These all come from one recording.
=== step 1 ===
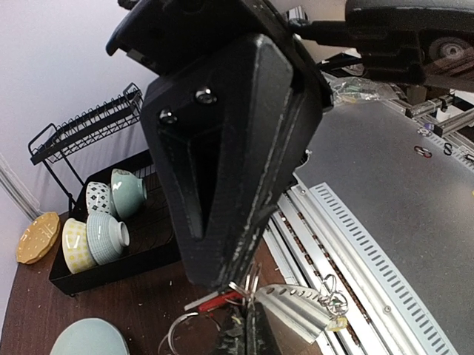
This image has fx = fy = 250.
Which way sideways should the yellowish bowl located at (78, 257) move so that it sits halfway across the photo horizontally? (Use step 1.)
right
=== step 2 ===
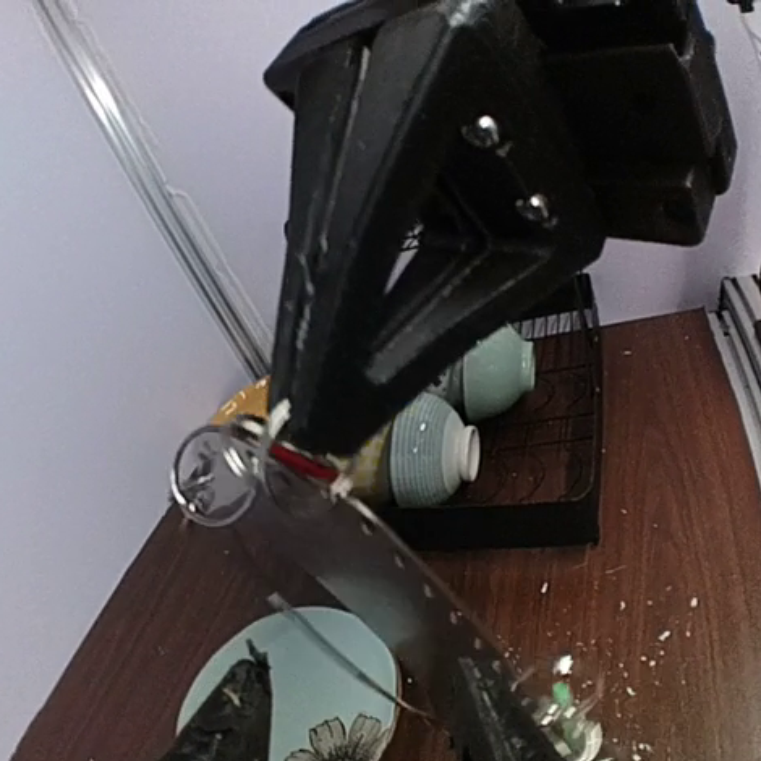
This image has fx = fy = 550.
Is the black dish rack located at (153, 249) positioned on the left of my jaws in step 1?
yes
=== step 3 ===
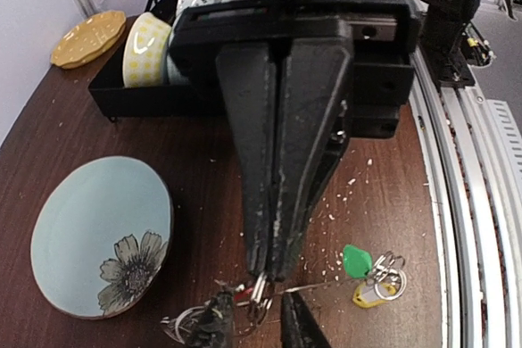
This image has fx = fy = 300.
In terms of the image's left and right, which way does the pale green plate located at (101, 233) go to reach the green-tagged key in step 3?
right
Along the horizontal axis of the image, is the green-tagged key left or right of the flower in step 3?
right
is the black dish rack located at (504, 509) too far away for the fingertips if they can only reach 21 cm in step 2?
yes
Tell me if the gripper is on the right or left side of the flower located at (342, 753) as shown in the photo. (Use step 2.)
right
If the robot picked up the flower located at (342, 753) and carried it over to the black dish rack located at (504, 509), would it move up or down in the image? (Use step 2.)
up
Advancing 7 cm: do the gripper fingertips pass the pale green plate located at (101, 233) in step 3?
no
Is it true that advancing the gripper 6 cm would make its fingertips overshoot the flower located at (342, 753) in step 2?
no
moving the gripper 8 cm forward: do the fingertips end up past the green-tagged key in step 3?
no
